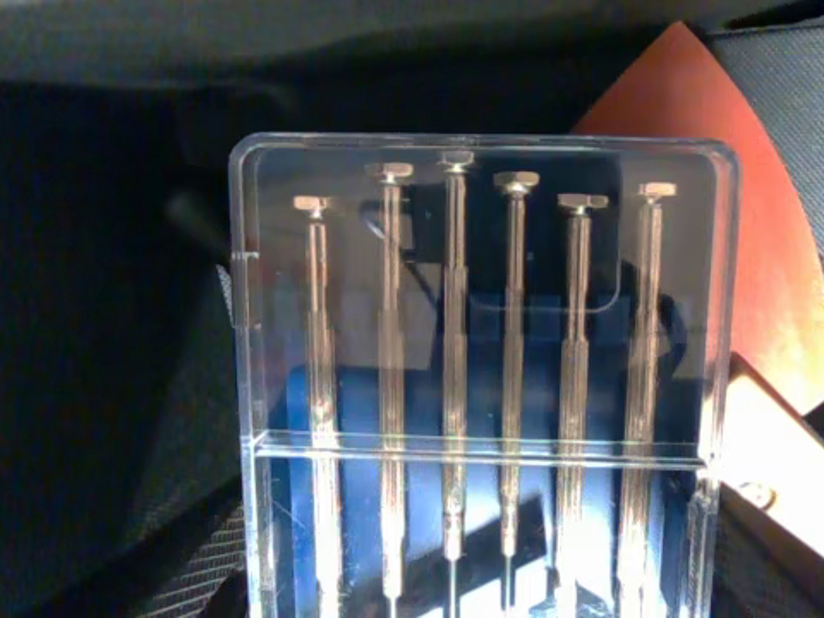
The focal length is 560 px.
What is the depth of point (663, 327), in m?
0.085
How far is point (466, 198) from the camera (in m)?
0.084
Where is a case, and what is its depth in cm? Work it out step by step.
Location: (484, 275)
Opposite edges: (239, 374), (725, 378)
Size in pixels = √((725 - 239)² + (378 - 374)²) = 486 px
Actual size ≈ 7.7 cm
Distance from the camera = focal length × actual size / size in pixels = 560 × 7.7 / 486 = 8.9 cm
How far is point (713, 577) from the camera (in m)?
0.079
